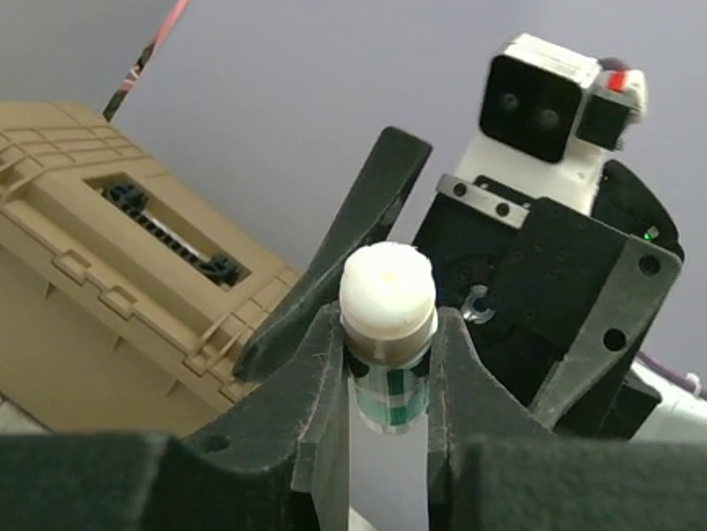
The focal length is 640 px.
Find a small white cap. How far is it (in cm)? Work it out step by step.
Position in the image: (389, 291)
Opposite edges: (387, 242), (387, 340)
Size in pixels = 340 - 242 = 98 px
Physical size ~ 1.8 cm
Depth = focal length * physical size / size in pixels = 640 * 1.8 / 98 = 11.8 cm
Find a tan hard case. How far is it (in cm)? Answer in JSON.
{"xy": [30, 278], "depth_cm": 56.2}
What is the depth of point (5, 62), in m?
0.70
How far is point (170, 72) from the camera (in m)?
0.86
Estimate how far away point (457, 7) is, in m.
0.78
